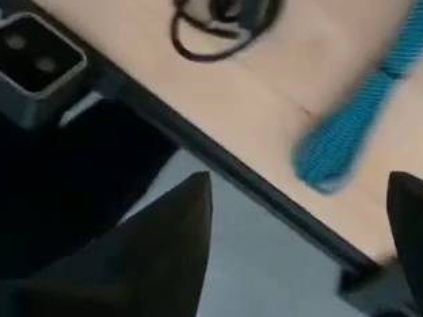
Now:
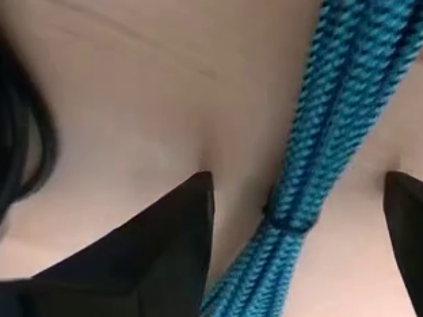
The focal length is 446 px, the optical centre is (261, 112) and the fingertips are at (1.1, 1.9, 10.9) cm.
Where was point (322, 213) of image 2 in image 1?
[414, 74]
